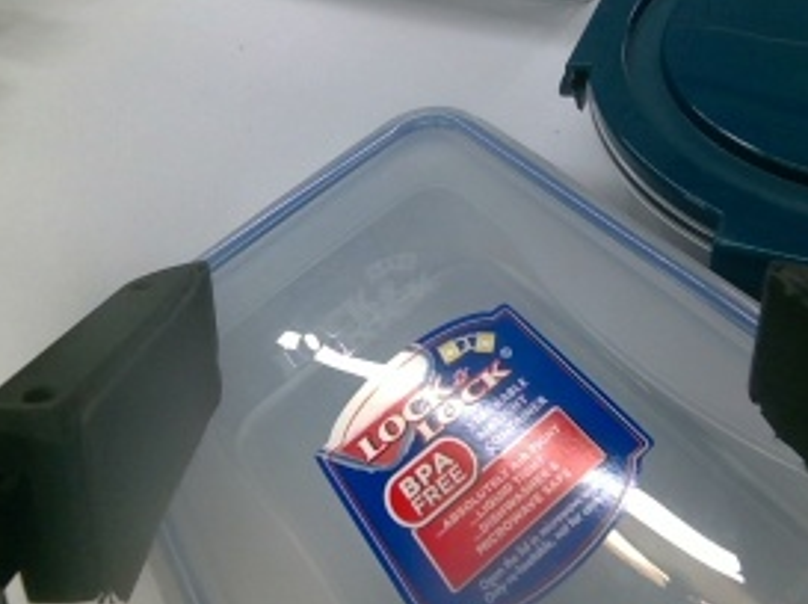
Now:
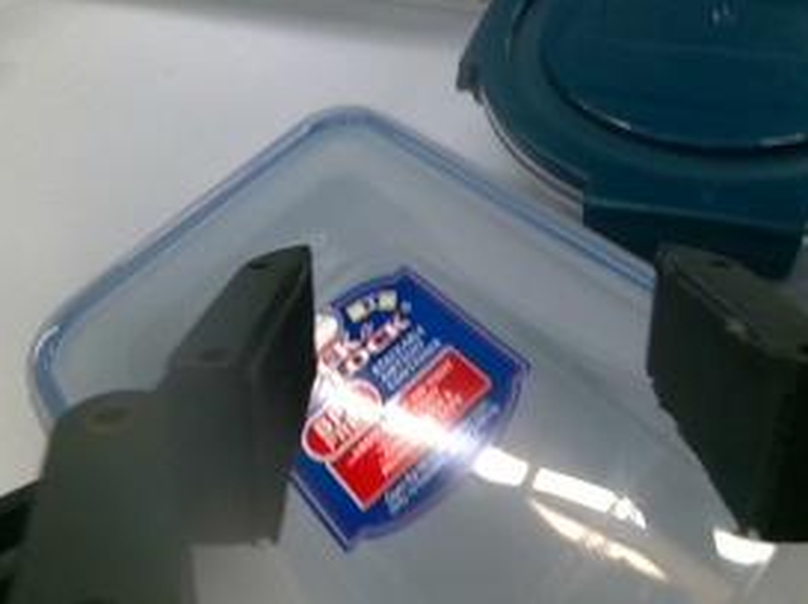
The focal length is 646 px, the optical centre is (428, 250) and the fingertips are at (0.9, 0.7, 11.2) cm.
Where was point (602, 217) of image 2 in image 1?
[736, 263]
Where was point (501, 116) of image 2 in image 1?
[615, 133]
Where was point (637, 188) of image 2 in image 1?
[782, 231]
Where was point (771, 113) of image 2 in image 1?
out of view
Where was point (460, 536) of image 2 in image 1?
out of view
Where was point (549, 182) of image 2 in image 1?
[672, 215]
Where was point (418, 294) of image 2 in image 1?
[521, 339]
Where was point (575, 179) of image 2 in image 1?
[706, 215]
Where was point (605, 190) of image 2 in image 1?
[740, 231]
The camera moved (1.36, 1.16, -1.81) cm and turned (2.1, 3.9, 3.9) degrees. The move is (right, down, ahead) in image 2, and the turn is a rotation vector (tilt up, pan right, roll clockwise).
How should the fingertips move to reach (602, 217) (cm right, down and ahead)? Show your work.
Match in image 1: (736, 263)
Lens distortion: small
Without the rotation = (736, 263) rotated by (-2.1, -3.9, -3.9) degrees = (685, 267)
Disparity in x = 685 - 602 = 83 px
Pixels from centre = 685 - 428 = 257 px
Depth = (focal length · move right - pixels from centre · move ahead) / disparity = (646 · 1.36 - 257 · (-1.81)) / 83 = (878.56 - (-465.17)) / 83 = 1343.73 / 83 = 16.2 cm
Right of the camera = (x - centre x) · depth / focal length = (602 - 428) · 16.2 / 646 = 4.4 cm
Down from the camera = (y - centre y) · depth / focal length = (217 - 250) · 16.2 / 646 = -0.8 cm
From the fingertips = (right, down, depth) - fingertips = (4.4, -0.8, 16.2) - (0.9, 0.7, 11.2) = (3.5, -1.5, 5.0) cm
Between the fingers? no
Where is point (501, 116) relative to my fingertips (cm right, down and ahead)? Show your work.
Match in image 1: (615, 133)
Lens distortion: small
Without the rotation = (615, 133) rotated by (-2.1, -3.9, -3.9) degrees = (560, 148)
Disparity in x = 560 - 501 = 59 px
Pixels from centre = 560 - 428 = 132 px
Depth = (focal length · move right - pixels from centre · move ahead) / disparity = (646 · 1.36 - 132 · (-1.81)) / 59 = (878.56 - (-238.92)) / 59 = 1117.48 / 59 = 18.9 cm
Right of the camera = (x - centre x) · depth / focal length = (501 - 428) · 18.9 / 646 = 2.1 cm
Down from the camera = (y - centre y) · depth / focal length = (116 - 250) · 18.9 / 646 = -3.9 cm
From the fingertips = (right, down, depth) - fingertips = (2.1, -3.9, 18.9) - (0.9, 0.7, 11.2) = (1.2, -4.6, 7.7) cm
Between the fingers? no
